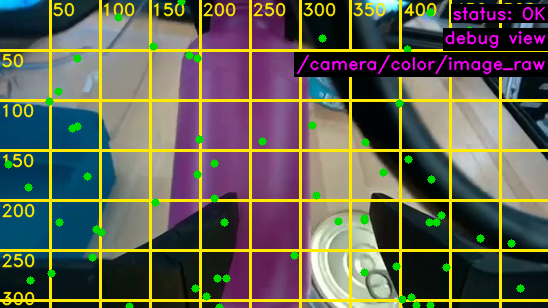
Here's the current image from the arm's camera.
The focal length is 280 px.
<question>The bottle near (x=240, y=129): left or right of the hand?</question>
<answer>Relative to the gripper, the bottle near (x=240, y=129) is on the left.</answer>
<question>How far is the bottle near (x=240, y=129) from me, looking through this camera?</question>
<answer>The depth of the bottle near (x=240, y=129) is 0.124 m.</answer>
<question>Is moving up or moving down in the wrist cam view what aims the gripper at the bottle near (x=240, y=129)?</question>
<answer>To face the bottle near (x=240, y=129) head-on, the arm should shift in its camera frame up.</answer>
